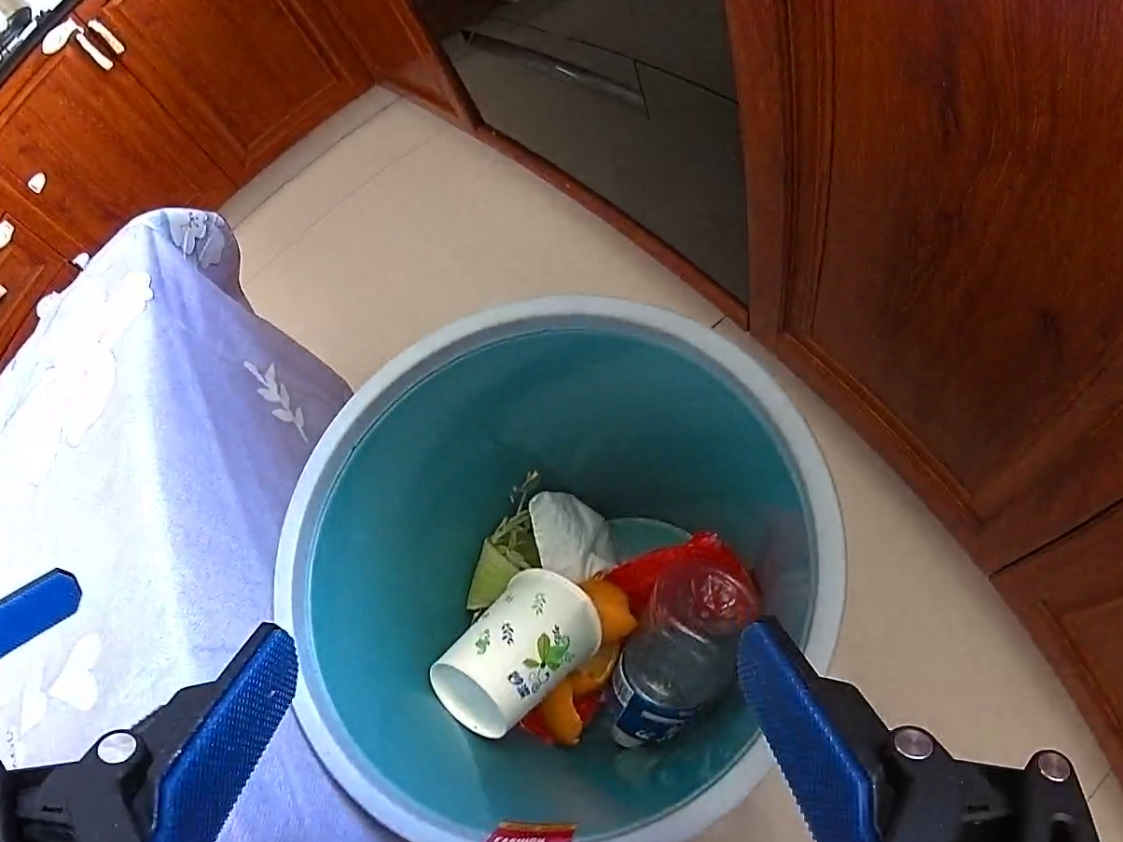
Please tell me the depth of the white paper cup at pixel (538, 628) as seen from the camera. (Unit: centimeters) 29.3 cm.
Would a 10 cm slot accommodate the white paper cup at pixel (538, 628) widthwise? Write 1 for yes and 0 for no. 1
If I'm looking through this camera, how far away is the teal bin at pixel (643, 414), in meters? 0.279 m.
